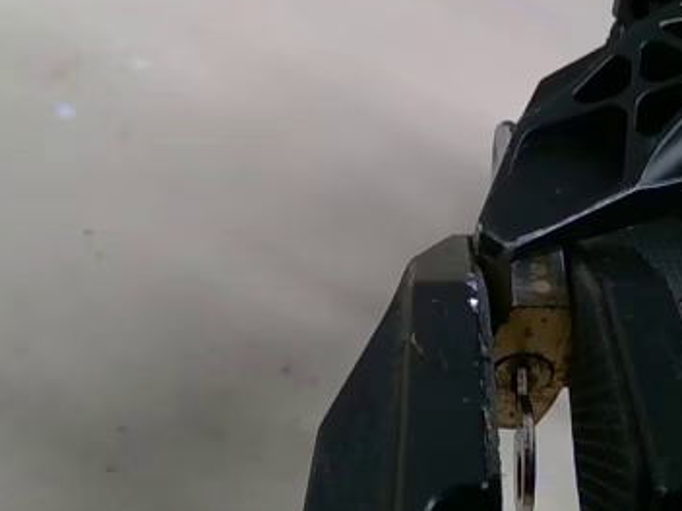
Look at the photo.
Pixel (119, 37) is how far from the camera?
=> I'd estimate 0.250 m.
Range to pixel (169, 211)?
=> It's roughly 0.216 m from the lens.
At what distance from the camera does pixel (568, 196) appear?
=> It's roughly 0.088 m from the lens.
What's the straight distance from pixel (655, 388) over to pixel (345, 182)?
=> 0.190 m
